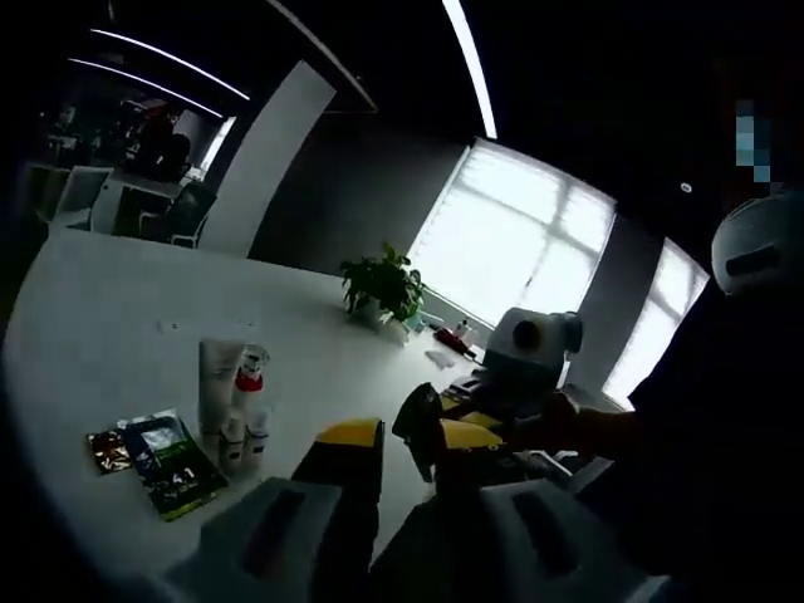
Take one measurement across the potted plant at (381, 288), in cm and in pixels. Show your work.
Physical size ~ 30.7 cm
Endpoints: (367, 257), (396, 320)
Size in pixels = sqrt((396 - 367)**2 + (320 - 257)**2) = 69 px
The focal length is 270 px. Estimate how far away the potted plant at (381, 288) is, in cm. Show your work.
Distance from the camera = focal length * physical size / size in pixels = 270 * 30.7 / 69 = 120.1 cm
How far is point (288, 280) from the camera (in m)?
1.162
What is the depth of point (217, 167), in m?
2.089
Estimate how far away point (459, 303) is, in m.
2.586
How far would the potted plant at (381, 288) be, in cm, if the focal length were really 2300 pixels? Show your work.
Distance from the camera = focal length * physical size / size in pixels = 2300 * 30.7 / 69 = 1023.3 cm
